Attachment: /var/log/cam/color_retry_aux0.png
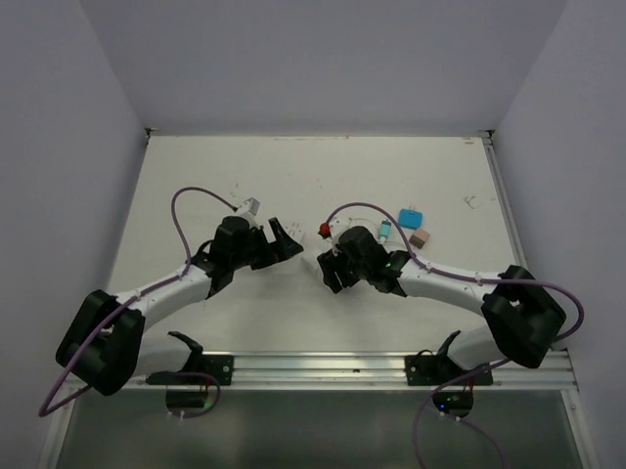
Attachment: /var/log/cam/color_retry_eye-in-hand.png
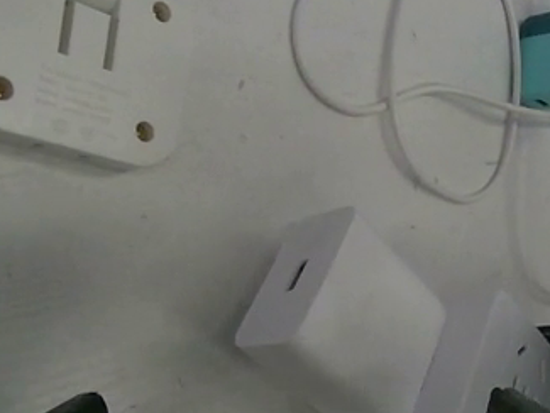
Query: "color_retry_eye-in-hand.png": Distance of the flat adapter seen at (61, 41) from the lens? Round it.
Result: 19 cm.
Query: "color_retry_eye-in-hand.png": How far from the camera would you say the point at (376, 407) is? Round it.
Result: 20 cm.
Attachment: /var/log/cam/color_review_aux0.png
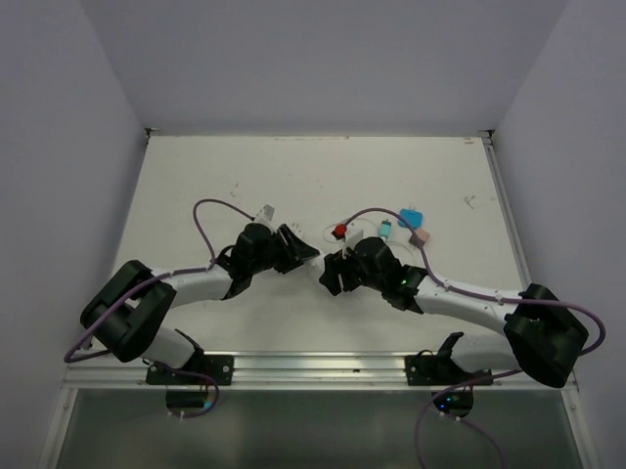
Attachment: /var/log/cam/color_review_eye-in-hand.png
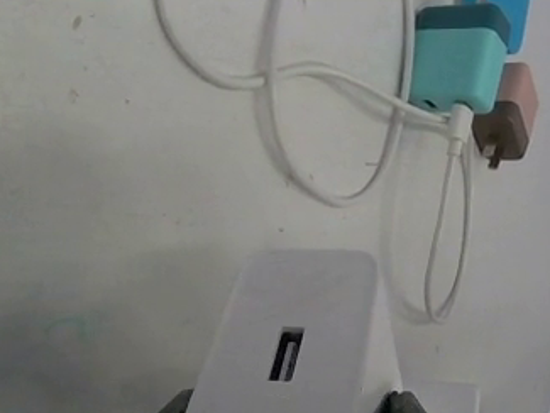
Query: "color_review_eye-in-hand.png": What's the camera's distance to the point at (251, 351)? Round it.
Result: 12 cm.
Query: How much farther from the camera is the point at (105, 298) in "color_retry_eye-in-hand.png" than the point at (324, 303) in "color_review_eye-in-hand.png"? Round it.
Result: 8 cm.
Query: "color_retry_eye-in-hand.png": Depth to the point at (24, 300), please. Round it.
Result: 19 cm.
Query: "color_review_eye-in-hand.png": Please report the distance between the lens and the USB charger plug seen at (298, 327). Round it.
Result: 13 cm.
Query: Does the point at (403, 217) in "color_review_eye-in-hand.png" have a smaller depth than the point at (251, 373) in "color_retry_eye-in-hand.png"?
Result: No.
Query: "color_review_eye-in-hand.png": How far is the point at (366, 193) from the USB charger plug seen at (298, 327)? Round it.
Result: 18 cm.
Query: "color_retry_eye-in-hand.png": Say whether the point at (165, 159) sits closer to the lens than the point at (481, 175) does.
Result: Yes.
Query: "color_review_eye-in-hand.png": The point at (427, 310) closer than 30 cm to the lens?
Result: No.
